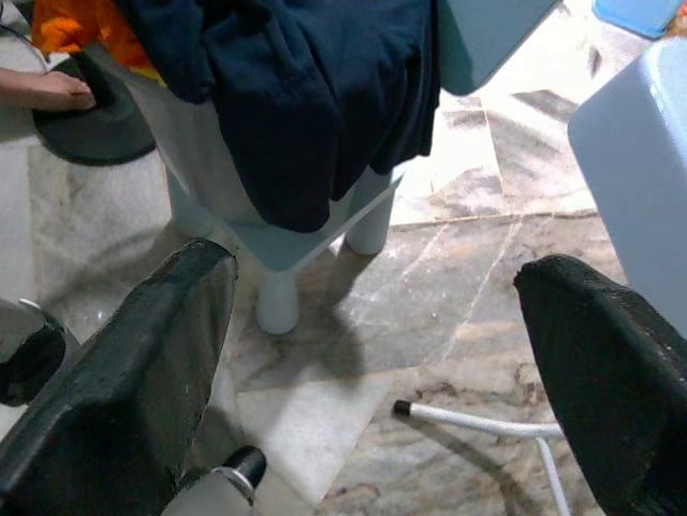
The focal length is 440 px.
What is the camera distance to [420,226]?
959 millimetres

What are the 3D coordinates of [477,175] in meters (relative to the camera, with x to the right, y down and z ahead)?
(0.316, -0.185, 1.029)

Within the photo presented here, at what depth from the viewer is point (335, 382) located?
81.0 centimetres

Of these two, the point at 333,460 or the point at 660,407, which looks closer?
the point at 660,407

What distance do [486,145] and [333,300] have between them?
55.4 centimetres

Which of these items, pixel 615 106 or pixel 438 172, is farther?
pixel 438 172

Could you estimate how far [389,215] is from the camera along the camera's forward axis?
0.823 m

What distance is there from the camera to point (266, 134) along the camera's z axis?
0.332 meters

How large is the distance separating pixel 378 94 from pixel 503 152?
2.621 ft

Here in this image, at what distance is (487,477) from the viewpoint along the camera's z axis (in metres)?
0.792

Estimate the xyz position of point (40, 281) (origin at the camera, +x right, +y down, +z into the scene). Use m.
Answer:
(-0.571, 0.052, 0.808)

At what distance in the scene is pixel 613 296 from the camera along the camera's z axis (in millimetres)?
73

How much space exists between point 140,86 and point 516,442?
2.770ft

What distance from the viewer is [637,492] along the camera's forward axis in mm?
69

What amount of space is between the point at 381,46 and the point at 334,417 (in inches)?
25.06

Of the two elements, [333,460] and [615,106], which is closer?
[615,106]

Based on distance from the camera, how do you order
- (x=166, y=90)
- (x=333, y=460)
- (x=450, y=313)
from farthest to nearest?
(x=450, y=313), (x=333, y=460), (x=166, y=90)

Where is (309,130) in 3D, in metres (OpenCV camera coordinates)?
(-0.027, -0.096, 0.340)

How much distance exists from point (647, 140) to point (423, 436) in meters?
0.730

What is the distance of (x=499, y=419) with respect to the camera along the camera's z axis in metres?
0.832

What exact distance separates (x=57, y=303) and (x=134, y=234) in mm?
184

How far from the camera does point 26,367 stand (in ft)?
1.547

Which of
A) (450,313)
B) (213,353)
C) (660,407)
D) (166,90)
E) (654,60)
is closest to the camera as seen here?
(660,407)
